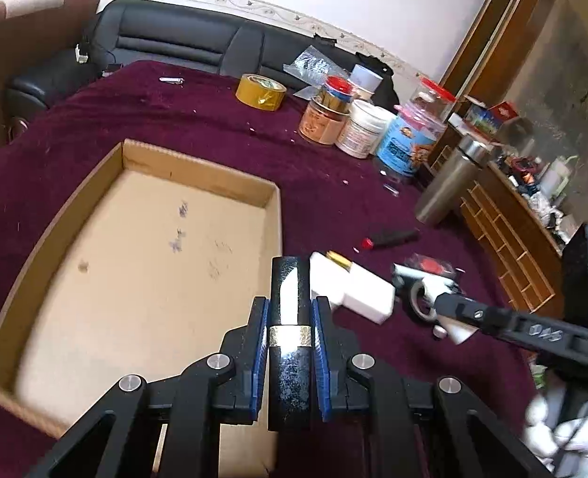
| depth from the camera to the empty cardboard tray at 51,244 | 18.4 centimeters. |
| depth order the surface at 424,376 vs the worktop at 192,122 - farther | The worktop at 192,122. |
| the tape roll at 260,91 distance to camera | 55.7 centimeters. |
